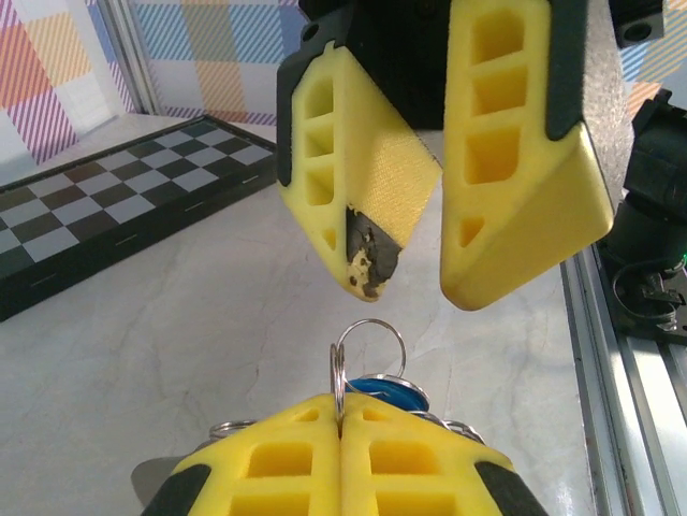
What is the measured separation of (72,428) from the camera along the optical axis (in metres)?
0.297

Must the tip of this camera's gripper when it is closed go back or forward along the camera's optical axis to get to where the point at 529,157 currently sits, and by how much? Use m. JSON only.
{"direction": "back", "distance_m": 0.019}

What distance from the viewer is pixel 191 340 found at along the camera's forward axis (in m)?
0.354

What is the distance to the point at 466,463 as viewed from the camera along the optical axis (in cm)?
6.3

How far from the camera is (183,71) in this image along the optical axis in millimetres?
771

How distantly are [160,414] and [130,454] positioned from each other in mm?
31

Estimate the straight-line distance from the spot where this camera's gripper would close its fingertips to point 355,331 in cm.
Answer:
26.5

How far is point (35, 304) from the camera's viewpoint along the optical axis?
39.2 centimetres

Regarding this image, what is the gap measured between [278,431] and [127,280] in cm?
39.4

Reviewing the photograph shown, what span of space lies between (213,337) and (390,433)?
30.8 cm

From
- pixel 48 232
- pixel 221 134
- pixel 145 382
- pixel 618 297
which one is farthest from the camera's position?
pixel 221 134

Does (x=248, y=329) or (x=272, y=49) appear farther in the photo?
(x=272, y=49)

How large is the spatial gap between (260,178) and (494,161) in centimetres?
46.5

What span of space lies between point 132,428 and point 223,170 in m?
0.302

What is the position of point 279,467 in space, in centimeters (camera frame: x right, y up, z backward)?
(-1.0, -3.6, -7.4)

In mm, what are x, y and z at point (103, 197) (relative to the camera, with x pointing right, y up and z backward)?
(-257, 68, -459)

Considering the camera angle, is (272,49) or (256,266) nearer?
(256,266)

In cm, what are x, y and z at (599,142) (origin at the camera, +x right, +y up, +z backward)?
(4.6, 2.0, -7.3)

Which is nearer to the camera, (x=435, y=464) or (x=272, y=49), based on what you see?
(x=435, y=464)

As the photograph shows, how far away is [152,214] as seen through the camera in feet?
1.443

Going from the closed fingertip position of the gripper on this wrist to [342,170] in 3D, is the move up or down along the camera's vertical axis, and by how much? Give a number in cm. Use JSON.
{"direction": "up", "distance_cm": 5.7}

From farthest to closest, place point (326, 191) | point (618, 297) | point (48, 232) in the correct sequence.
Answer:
1. point (48, 232)
2. point (618, 297)
3. point (326, 191)

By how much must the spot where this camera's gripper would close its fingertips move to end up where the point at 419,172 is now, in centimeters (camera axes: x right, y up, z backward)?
(2.4, 6.2, -3.6)

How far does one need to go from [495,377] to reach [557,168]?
28.0 centimetres

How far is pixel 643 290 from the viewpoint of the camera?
1.175 feet

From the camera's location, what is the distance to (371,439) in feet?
0.235

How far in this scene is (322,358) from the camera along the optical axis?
0.336 meters
